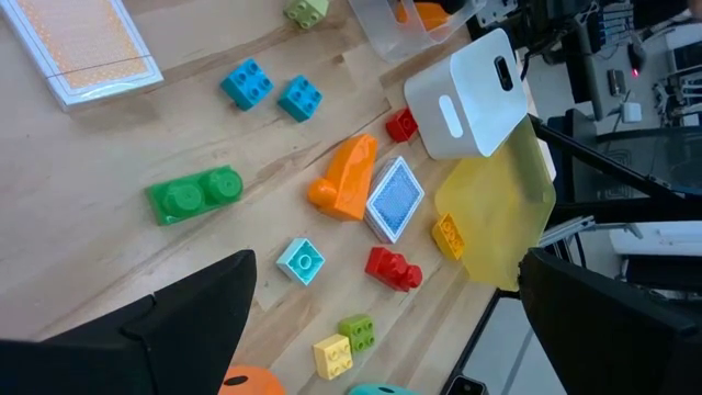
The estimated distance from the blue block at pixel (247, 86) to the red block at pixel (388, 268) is 24 cm.
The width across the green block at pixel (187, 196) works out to 3 cm.
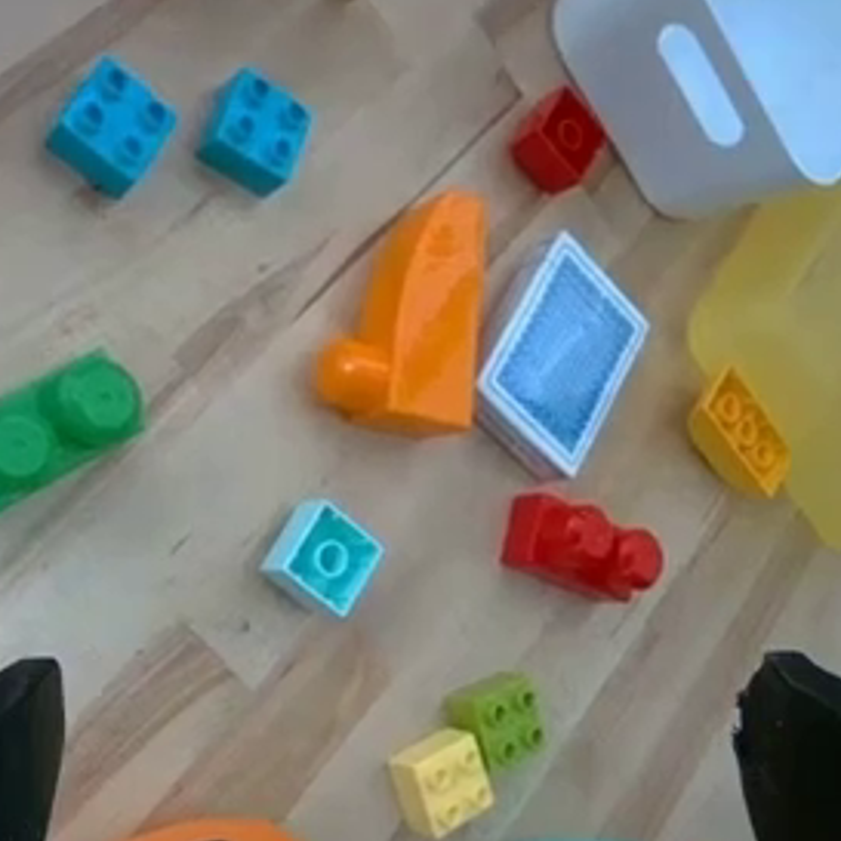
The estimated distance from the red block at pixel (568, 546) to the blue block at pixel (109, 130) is 24 cm.
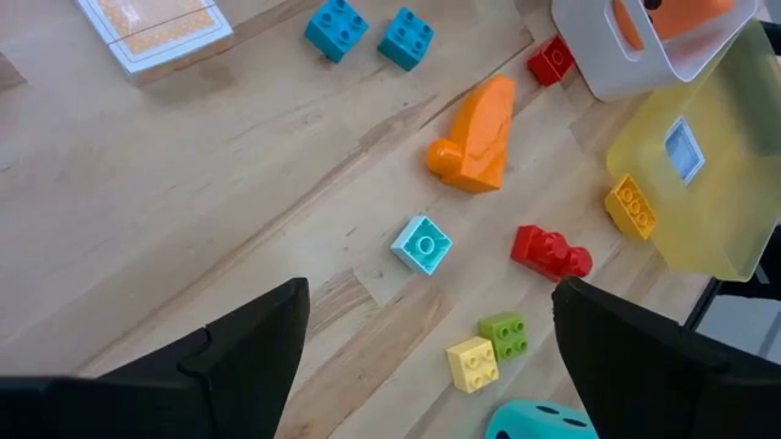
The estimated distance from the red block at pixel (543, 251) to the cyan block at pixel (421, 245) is 11 cm.
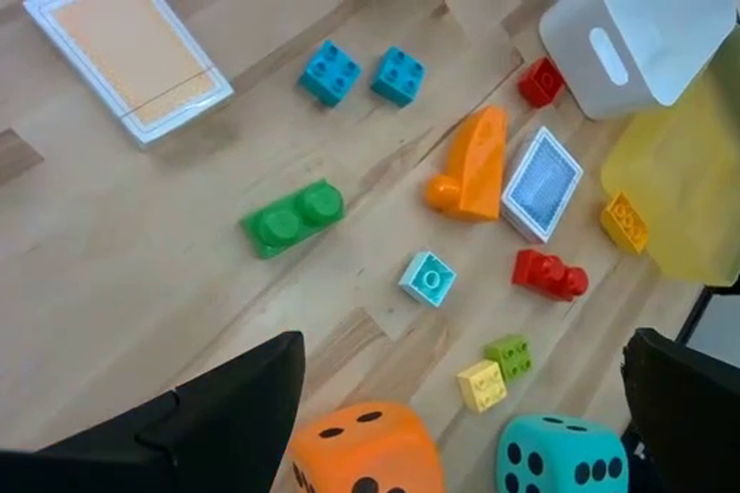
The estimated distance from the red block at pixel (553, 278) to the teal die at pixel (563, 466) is 15 cm.
